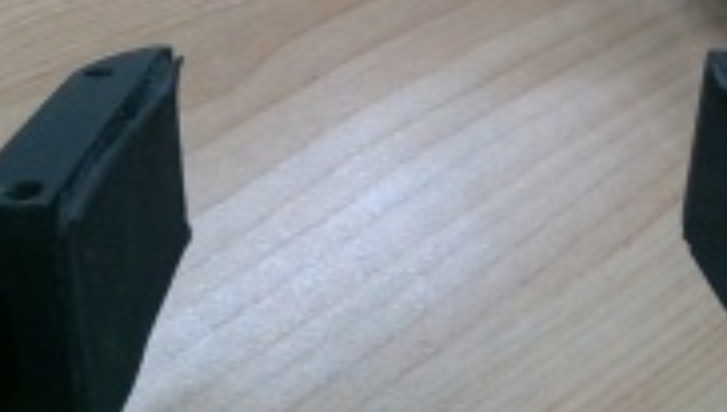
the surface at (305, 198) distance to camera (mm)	170
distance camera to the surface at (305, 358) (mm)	157
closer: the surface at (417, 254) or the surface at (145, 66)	surface at (145, 66)
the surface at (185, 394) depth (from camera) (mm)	150
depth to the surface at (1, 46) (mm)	173
